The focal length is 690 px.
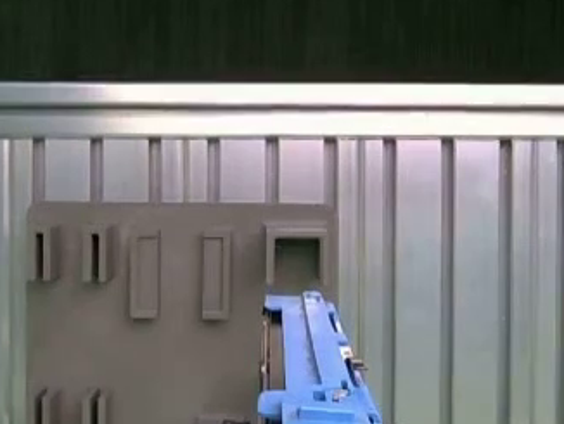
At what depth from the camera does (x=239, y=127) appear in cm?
46.2

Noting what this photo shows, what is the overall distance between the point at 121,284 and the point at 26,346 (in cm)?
8.0

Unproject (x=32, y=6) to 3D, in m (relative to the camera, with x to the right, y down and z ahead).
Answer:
(-0.469, -0.387, 1.249)

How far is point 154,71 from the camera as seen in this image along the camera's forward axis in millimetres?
1267

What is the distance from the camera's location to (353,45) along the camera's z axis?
1276 mm

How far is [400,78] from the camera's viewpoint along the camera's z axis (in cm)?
128.5

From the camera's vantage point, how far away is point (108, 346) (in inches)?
18.16

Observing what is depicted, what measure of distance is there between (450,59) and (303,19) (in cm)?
28.9

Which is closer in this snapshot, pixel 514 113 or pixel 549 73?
pixel 514 113

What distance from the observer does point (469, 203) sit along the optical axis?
18.55 inches

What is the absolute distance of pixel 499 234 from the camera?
47.3 cm

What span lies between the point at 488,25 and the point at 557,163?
2.940 ft

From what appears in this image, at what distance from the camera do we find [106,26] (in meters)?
1.257

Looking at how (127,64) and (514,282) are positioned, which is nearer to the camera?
(514,282)

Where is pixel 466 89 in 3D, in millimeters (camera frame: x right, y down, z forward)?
(125, -84, 463)

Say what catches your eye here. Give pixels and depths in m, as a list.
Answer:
- grey slotted fixture (153, 329): 0.460 m

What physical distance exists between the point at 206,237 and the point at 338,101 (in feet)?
0.418
